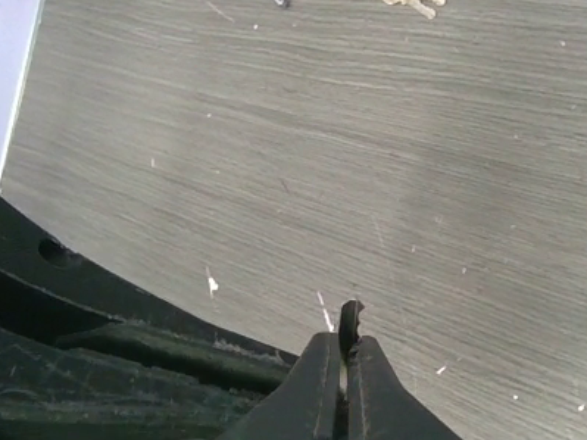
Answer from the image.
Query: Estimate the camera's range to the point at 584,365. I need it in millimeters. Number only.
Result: 301
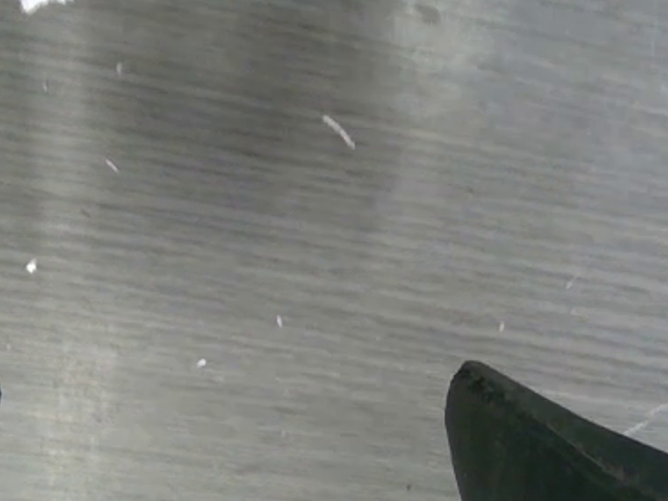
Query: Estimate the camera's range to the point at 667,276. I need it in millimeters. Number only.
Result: 202
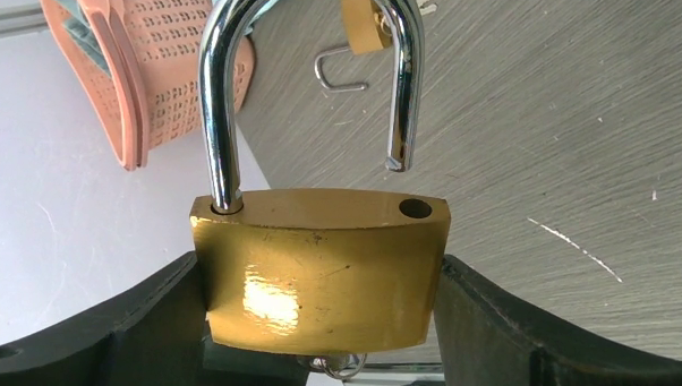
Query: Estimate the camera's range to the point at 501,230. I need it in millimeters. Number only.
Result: 420
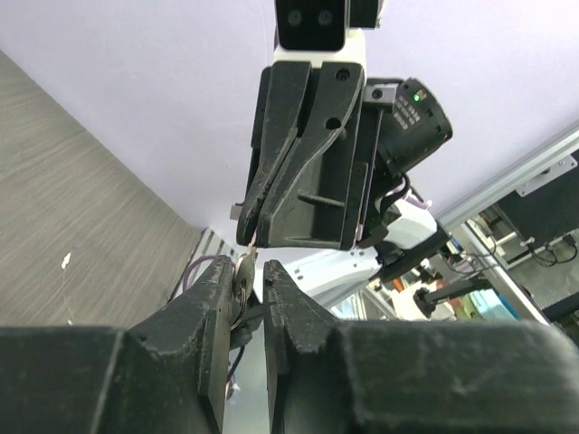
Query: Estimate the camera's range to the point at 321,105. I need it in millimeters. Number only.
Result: 204
